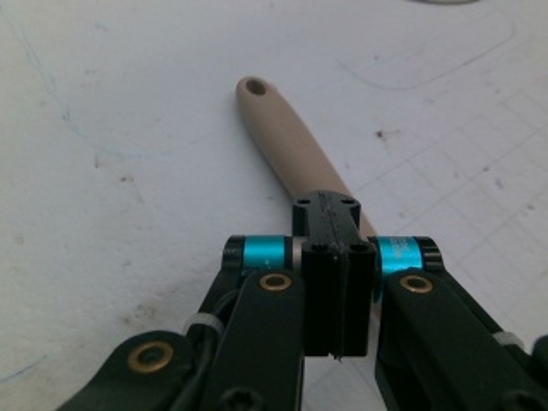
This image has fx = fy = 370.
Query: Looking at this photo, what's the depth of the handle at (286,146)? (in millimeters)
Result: 150 millimeters.
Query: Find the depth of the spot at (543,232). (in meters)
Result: 0.157 meters.
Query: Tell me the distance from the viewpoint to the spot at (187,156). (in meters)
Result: 0.159 meters.
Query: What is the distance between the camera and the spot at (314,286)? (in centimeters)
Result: 7.5 centimeters.
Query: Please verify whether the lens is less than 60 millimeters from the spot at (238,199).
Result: No.
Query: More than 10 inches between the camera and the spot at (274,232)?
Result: No.
